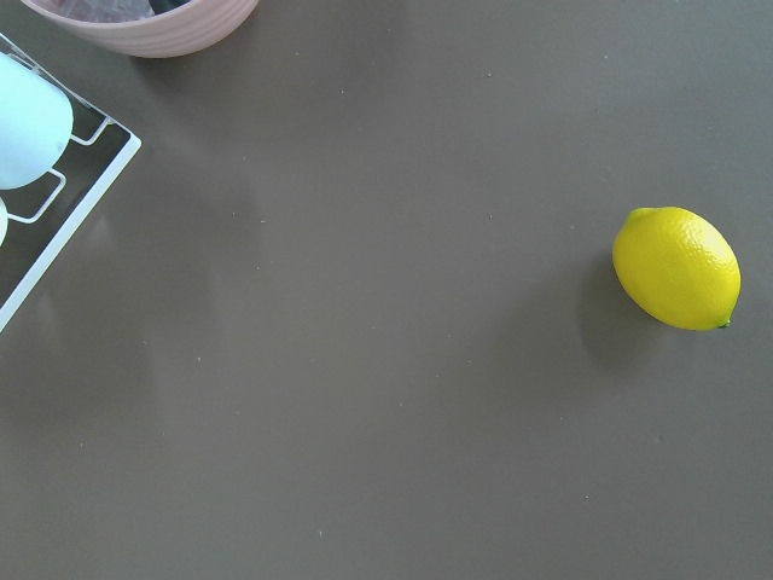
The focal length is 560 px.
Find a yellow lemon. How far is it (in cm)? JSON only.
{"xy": [678, 268], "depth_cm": 34.7}
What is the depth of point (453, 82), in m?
0.43
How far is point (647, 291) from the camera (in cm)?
36.0
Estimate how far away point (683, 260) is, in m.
0.35
